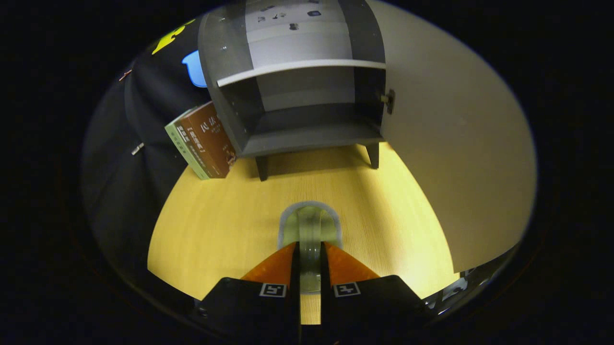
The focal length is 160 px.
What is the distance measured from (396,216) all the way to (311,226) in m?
0.238

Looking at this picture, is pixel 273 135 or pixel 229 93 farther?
pixel 273 135

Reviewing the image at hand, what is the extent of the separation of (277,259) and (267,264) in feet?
0.036

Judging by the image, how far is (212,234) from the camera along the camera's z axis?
1.038ft

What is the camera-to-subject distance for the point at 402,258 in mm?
227

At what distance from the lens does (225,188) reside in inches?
16.98

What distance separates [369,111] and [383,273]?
44.4cm

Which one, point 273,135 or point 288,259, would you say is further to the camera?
point 273,135

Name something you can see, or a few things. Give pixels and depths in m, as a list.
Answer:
- cabinet [297,106]: 0.557 m
- wooden tabletop [216,225]: 0.336 m
- pale shelf [298,64]: 0.203 m

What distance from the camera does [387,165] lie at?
1.359 feet

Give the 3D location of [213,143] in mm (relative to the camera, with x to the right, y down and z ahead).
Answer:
(-292, -124, 398)

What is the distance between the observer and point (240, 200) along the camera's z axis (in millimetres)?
392

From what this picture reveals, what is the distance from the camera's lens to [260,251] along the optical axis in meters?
0.280

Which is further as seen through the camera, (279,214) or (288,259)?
(279,214)

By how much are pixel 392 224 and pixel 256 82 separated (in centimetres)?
65.7

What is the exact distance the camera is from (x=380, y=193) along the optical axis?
0.348m

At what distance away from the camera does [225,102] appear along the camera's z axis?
0.250 metres

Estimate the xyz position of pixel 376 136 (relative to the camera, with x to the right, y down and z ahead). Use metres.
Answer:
(0.152, -0.112, 0.328)
